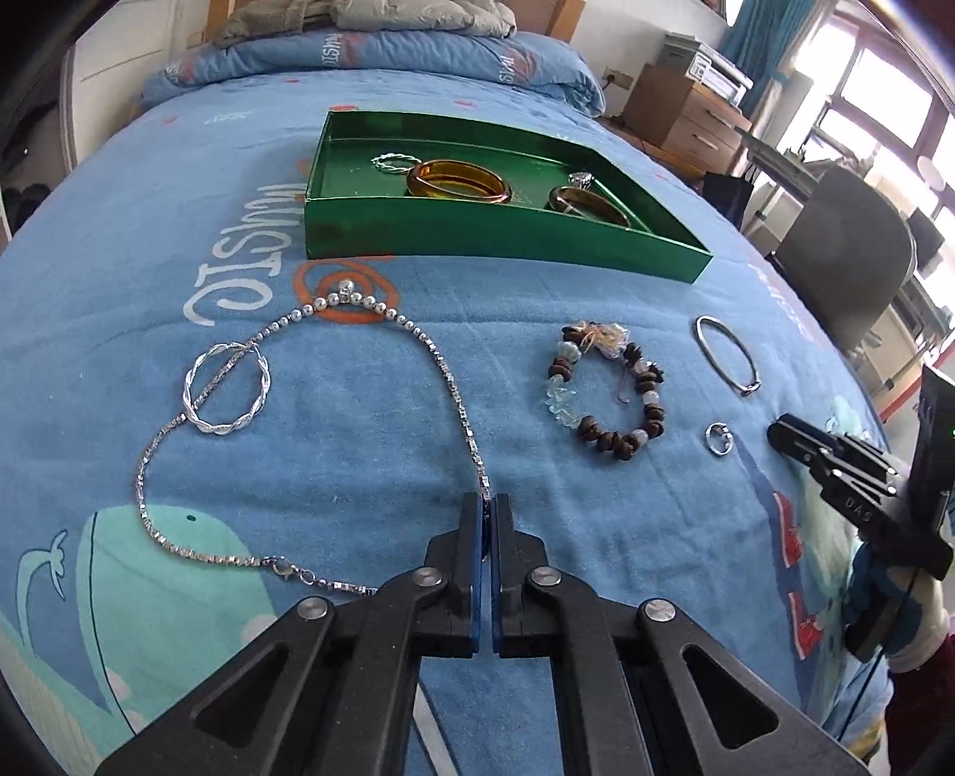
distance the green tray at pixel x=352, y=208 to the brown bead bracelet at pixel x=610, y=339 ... 14.0 cm
